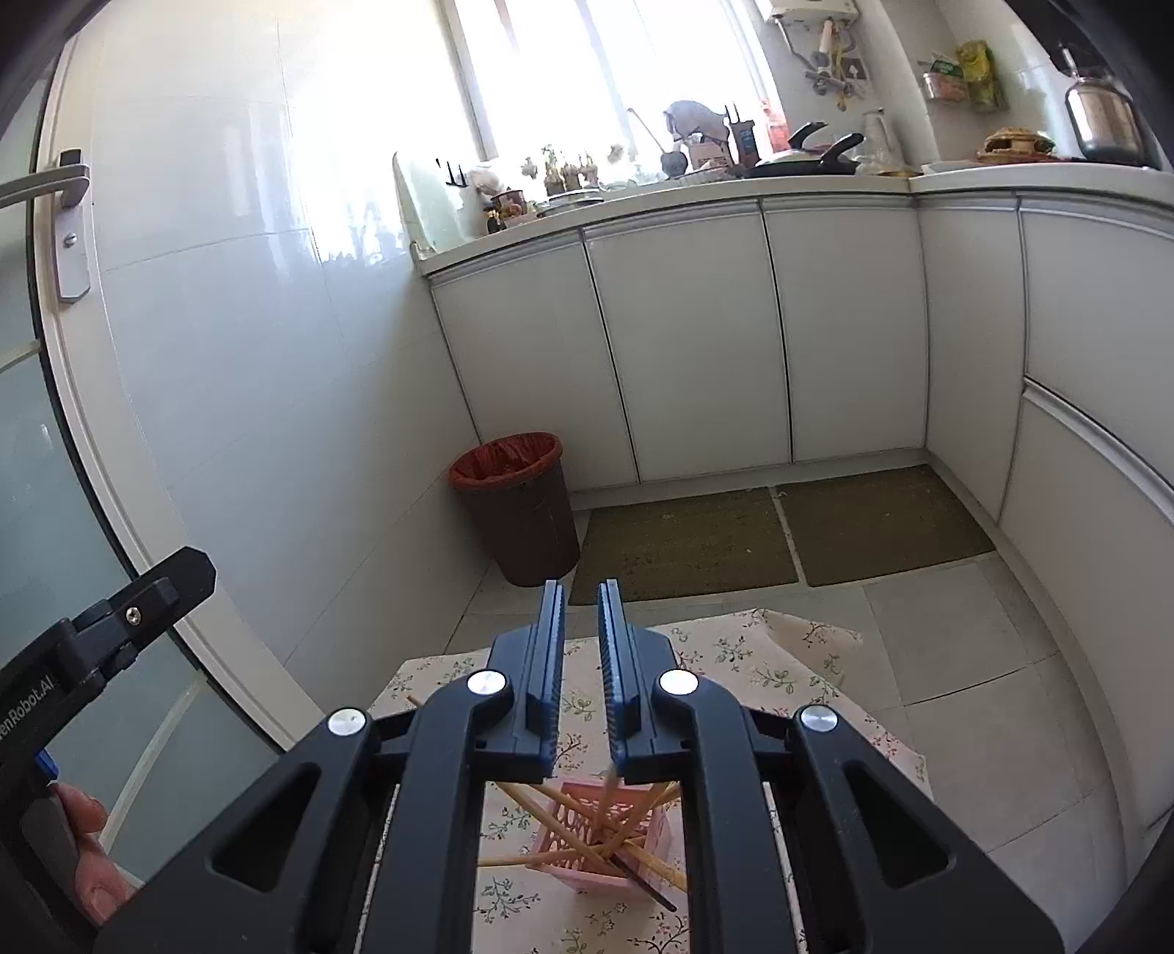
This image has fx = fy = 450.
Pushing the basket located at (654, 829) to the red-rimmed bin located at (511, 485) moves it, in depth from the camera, farther
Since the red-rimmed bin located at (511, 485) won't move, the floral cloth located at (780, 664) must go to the left in the image to meet it.
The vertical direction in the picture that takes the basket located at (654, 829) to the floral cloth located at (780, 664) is up.
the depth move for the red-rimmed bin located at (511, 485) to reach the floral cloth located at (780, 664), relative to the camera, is closer
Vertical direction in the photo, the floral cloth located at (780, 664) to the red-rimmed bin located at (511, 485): up.
